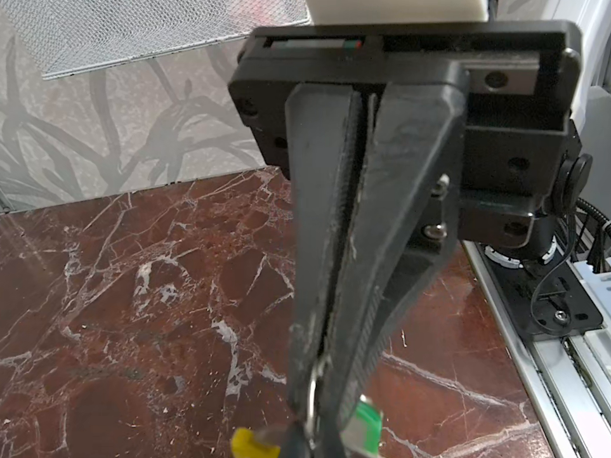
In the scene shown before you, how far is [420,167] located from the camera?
103 mm

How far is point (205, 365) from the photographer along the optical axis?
42.0cm

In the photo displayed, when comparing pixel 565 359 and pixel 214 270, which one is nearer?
pixel 565 359

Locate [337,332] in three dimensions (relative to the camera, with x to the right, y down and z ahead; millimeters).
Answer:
(8, 22, 100)

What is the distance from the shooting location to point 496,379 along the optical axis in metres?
0.356

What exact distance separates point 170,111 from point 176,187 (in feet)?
0.388

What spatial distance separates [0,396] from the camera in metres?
0.441

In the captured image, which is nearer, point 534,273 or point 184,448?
point 184,448

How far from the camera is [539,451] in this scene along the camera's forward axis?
31.3cm

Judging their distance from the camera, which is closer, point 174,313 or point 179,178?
point 174,313

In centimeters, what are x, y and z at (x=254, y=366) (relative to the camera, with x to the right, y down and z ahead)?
(-4.7, 11.9, 40.8)

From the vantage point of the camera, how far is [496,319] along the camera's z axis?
396mm

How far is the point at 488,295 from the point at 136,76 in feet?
1.857

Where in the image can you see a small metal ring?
[311, 401]

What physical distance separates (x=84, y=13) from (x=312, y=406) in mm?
592

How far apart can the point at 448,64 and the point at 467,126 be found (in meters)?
0.023

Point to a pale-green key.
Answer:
(365,422)

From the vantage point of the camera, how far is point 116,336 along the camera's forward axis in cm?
46.8

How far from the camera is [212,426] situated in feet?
1.234
